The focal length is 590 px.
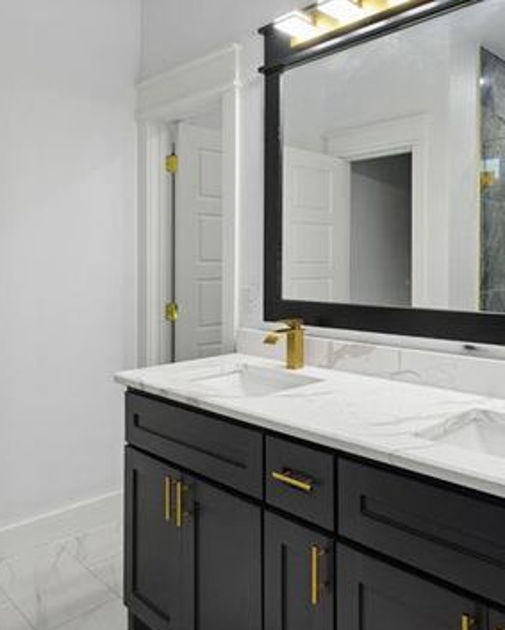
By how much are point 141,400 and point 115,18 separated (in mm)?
2031

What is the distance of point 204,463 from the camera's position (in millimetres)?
1647

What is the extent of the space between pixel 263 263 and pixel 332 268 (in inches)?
14.9

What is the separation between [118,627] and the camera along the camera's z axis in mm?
2125

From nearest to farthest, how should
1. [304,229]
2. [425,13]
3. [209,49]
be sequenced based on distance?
[425,13]
[304,229]
[209,49]

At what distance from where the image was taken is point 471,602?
1.02m

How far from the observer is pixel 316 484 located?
1308mm

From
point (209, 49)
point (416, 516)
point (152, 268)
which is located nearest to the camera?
point (416, 516)

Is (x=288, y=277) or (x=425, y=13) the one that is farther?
(x=288, y=277)

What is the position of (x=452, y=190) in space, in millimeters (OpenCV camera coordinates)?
(580, -362, 1665)

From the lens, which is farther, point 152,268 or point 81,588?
point 152,268

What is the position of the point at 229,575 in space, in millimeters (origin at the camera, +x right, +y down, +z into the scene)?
(-56, 685, 1570)

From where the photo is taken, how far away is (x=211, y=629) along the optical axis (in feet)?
5.38

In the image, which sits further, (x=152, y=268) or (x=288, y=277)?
(x=152, y=268)

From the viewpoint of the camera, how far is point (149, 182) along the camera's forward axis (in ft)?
9.97

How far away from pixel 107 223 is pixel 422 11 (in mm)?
1799

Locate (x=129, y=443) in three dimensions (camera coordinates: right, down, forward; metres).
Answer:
(-0.39, 0.42, 1.97)

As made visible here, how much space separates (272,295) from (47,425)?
4.19 feet

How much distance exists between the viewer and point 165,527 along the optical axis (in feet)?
5.95

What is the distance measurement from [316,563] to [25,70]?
94.8 inches

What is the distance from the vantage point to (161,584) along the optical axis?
1843 millimetres

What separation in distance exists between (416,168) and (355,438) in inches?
36.8

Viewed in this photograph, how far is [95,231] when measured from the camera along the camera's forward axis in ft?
9.68
